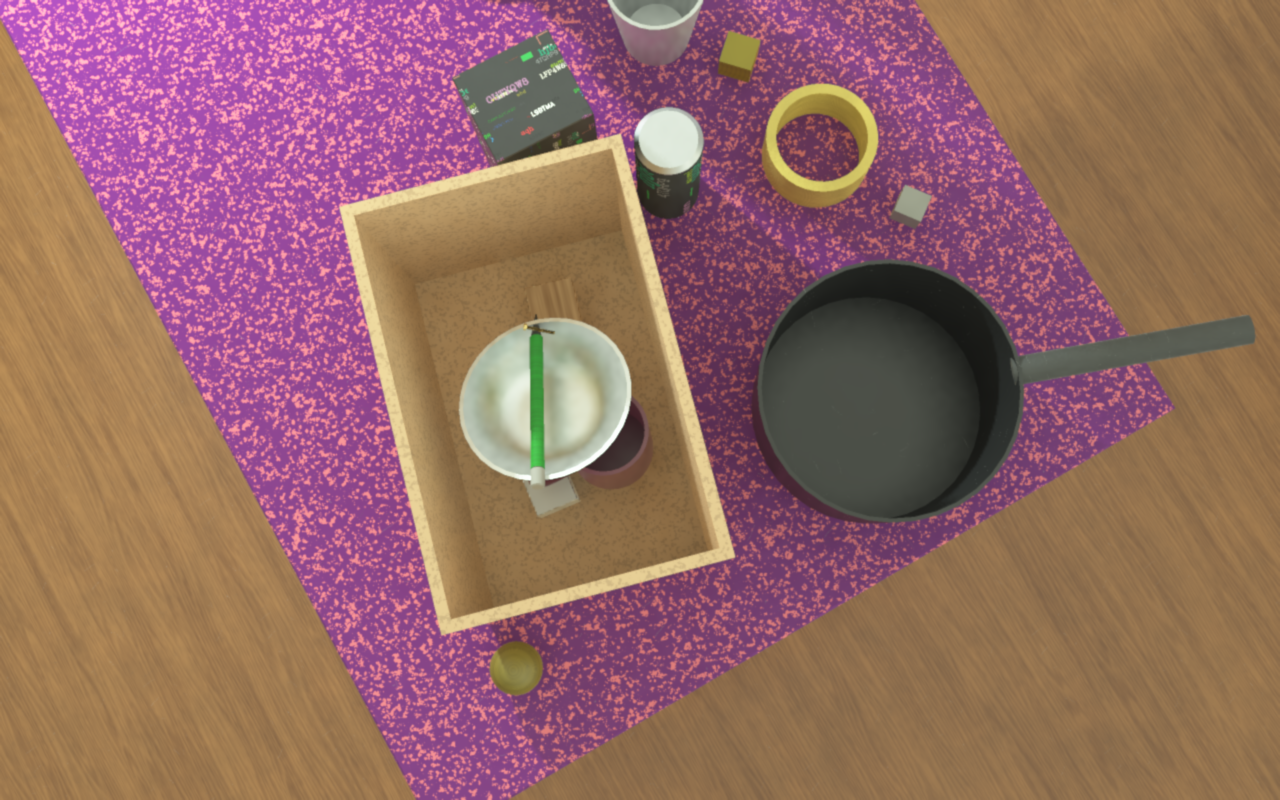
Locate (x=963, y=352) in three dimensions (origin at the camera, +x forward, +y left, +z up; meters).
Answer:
(1.077, -0.272, 0.040)

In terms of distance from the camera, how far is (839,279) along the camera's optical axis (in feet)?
3.282

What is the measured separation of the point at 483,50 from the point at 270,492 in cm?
42.5

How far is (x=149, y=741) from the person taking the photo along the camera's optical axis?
178.9 centimetres

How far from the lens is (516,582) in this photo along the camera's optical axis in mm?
1060

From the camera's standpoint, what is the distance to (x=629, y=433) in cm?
105.0

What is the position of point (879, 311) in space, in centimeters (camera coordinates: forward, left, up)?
(108.3, -20.3, 7.5)

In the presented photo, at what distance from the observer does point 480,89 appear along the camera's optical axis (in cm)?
91.0

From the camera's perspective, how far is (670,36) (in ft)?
3.406

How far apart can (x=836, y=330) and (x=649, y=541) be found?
0.780 feet

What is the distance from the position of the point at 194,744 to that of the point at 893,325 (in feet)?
4.012

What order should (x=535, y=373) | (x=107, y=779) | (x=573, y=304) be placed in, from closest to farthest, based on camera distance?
(x=535, y=373) → (x=573, y=304) → (x=107, y=779)

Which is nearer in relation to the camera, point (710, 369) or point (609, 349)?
point (609, 349)

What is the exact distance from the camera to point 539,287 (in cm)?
105.2

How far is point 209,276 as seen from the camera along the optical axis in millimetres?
1102

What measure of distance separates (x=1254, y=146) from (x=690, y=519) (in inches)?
49.88

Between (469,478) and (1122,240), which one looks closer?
(469,478)
